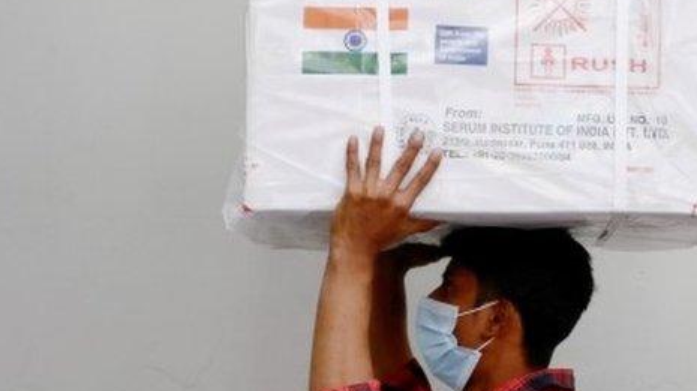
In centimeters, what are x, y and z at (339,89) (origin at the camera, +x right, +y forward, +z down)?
(-1, 200, -15)

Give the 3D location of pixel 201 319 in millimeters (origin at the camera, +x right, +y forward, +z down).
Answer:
(-310, 2998, 264)

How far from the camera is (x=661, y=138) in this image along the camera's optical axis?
198cm

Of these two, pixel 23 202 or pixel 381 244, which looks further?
pixel 23 202

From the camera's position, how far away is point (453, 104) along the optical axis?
6.56 feet

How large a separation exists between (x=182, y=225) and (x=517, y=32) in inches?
47.7

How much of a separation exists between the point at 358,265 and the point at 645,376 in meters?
1.15

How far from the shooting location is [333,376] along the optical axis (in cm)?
202

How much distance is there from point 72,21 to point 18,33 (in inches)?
4.6

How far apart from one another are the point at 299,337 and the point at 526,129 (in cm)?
114

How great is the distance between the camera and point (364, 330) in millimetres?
2055

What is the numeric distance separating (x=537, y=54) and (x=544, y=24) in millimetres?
46

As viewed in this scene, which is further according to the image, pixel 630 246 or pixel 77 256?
pixel 77 256

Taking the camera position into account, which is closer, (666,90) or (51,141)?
(666,90)

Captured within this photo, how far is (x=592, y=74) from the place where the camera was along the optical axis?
1.99m

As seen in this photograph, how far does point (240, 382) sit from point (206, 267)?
0.84ft

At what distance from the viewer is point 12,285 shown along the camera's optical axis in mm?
3009

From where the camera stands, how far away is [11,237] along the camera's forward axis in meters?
3.02

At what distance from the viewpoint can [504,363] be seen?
2194mm

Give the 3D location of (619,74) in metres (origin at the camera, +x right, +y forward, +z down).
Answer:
(0.39, 1.99, -0.17)

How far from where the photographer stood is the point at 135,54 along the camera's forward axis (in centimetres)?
303
